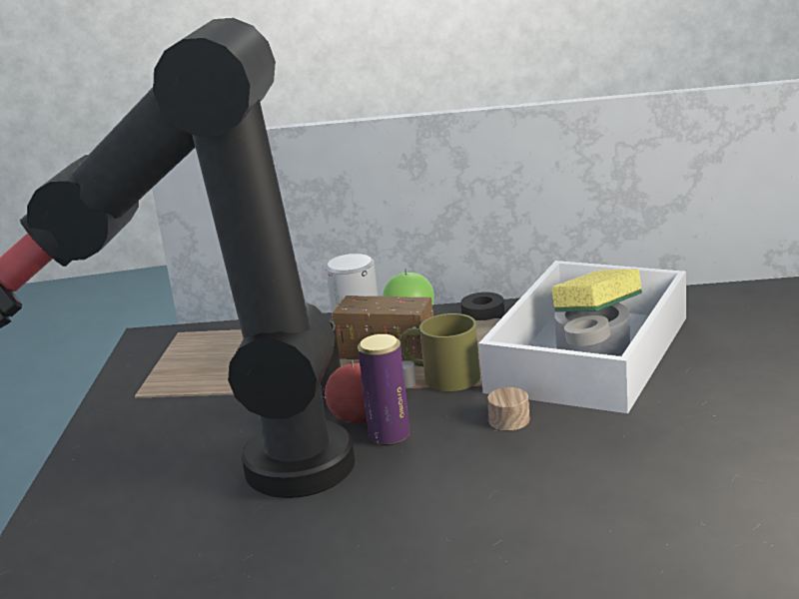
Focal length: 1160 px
What's the distance to the box seen at (379, 319) from the camera position in feet? Leave out the unit. Answer: 5.4
Looking at this photo, what's the depth of the sponge seen at (596, 290) in feet? Leave out the unit. Answer: 5.2
Depth check: which is nearer the camera, the can seen at (384, 389) or pixel (477, 129)? Answer: can seen at (384, 389)
Find the depth of the cylinder seen at (508, 408). Measure in feet. Leave out the unit. Answer: 4.8
Is it pixel (266, 484) or pixel (523, 297) that's farther from the camera? Answer: pixel (523, 297)
what depth is pixel (781, 7) at
Measure in feet. Leave out the unit. Answer: 13.6
Which one is more in the foreground, pixel (357, 128) or pixel (562, 301)? Answer: pixel (562, 301)
Looking at this photo, what's the depth of pixel (36, 18) in feet? Leave out the unit. Answer: 12.8
